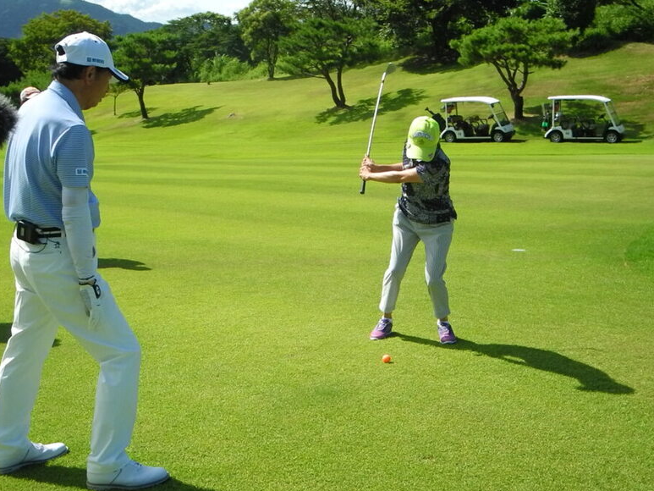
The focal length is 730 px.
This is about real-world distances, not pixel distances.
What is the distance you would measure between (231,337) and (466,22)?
59.1 meters

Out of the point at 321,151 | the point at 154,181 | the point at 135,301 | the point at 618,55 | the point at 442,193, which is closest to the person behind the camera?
the point at 442,193

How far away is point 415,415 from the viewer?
508 cm

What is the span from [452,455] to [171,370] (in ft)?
8.35

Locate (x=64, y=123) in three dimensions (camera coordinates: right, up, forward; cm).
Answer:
(-135, 63, 372)

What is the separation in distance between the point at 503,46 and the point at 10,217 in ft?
134

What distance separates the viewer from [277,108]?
60.6m

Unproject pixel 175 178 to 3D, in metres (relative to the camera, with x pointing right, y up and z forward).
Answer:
(-4.65, 2.06, 22.25)

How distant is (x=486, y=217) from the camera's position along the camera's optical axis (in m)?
14.0

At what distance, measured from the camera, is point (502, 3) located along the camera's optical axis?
217 feet

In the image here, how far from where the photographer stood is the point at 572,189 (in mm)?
17600

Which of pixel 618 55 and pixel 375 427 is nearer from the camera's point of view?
pixel 375 427

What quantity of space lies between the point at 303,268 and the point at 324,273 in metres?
0.41

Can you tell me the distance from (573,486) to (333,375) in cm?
221

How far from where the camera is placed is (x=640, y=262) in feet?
33.1

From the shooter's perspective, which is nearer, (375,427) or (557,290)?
(375,427)

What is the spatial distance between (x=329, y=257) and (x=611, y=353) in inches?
194

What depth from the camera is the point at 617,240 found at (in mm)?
11655

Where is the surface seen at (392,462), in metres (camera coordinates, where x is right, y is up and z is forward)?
(0.40, -1.31, 4.39)

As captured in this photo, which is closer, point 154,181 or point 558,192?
point 558,192

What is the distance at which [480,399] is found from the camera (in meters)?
5.37

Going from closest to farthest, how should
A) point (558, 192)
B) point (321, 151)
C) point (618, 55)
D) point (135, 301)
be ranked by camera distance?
point (135, 301) → point (558, 192) → point (321, 151) → point (618, 55)

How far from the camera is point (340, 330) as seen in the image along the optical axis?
7120 millimetres
